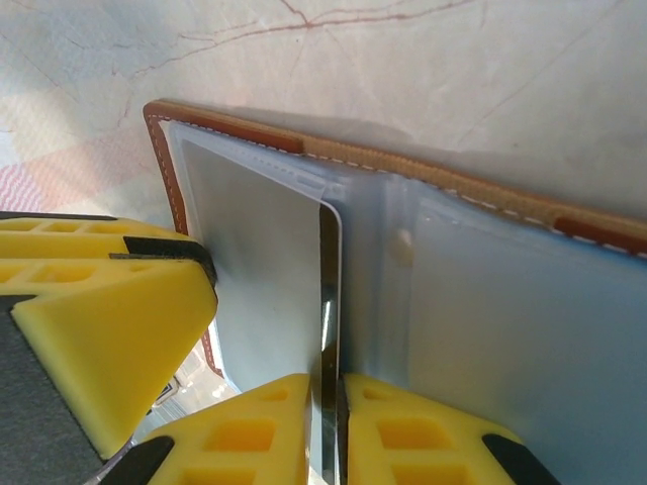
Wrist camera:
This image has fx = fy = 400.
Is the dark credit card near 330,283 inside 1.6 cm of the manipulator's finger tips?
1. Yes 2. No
2.
